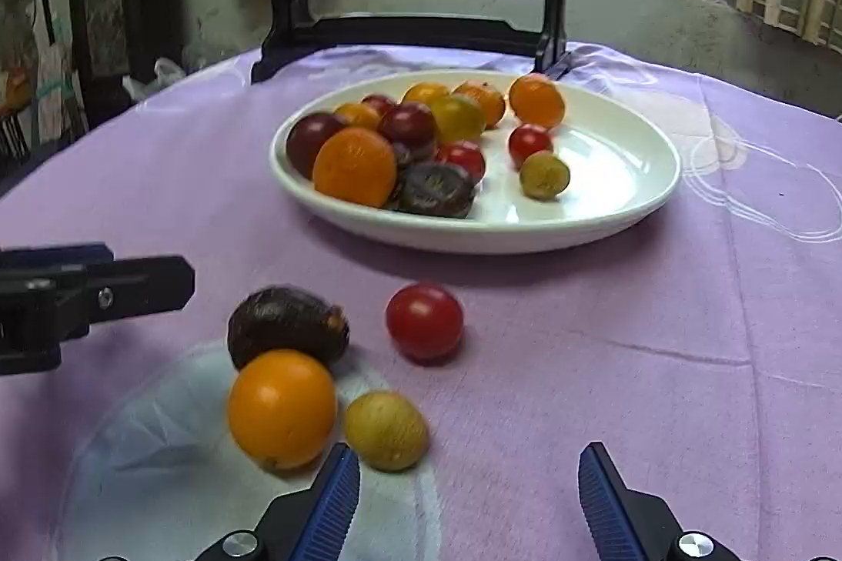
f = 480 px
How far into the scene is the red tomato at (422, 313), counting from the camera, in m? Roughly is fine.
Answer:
0.17 m.
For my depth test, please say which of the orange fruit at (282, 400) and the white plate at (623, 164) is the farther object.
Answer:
The white plate.
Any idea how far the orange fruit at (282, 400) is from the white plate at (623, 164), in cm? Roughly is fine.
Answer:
26 cm.
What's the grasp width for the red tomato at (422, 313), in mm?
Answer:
29 mm.
